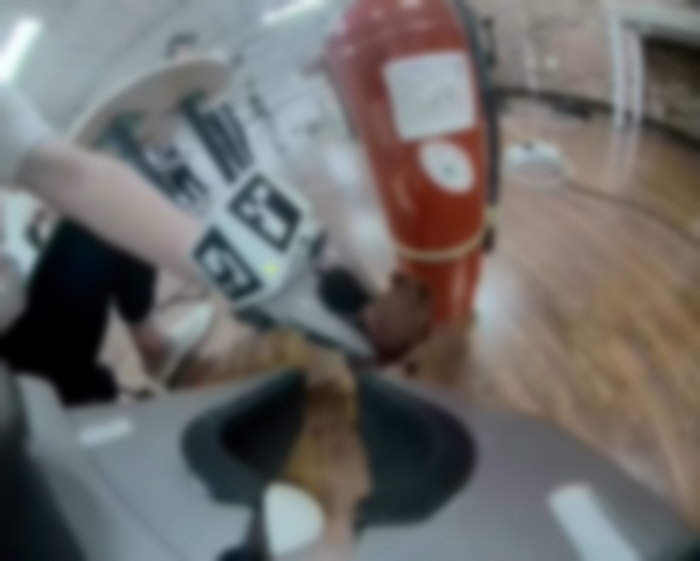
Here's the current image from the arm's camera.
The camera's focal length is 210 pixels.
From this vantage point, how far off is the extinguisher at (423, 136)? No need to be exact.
5 in
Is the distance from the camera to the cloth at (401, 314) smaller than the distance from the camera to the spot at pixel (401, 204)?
yep
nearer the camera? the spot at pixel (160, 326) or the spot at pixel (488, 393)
the spot at pixel (488, 393)
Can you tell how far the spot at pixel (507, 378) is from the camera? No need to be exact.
9 in
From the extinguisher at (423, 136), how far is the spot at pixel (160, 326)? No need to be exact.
36 in
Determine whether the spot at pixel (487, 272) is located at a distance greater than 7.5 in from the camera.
yep
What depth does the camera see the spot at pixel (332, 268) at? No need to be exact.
7 in
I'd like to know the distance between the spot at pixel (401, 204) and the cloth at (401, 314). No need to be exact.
4 in
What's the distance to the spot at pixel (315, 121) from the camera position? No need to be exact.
120 in
